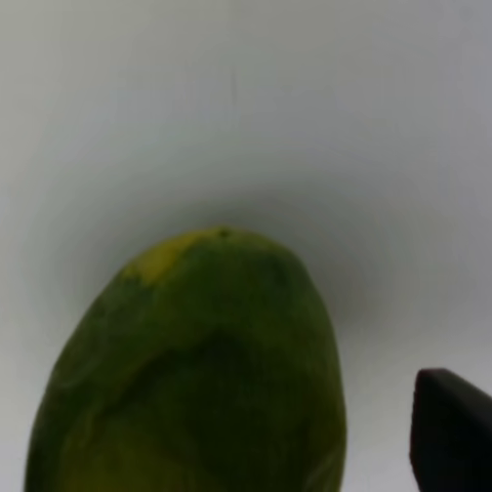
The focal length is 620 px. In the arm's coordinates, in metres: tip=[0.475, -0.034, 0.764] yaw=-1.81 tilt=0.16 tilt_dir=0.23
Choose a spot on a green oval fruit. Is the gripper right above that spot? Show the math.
Green oval fruit: at (199, 397)
Spot straight below the gripper: (199, 409)
Error right in the image ~ 0.001 m
Error up in the image ~ 0.009 m
Image right, in the arm's axes = (cos(yaw), sin(yaw)) = (cos(-1.81), sin(-1.81)) = (-0.237, -0.972)
Image up, in the arm's axes = (-sin(yaw), cos(yaw)) = (0.972, -0.237)
Move = error right * image right + error up * image up = 0.001 * (-0.237, -0.972) + 0.009 * (0.972, -0.237) = (0.009, -0.003) m
New position = tip + move = (0.475, -0.034) + (0.009, -0.003) = (0.484, -0.037) m
Distance to move = sqrt(0.009**2 + (-0.003)**2) = 0.009 m
Lined up (within 0.02 m)? 0.009 < 0.02, so yes
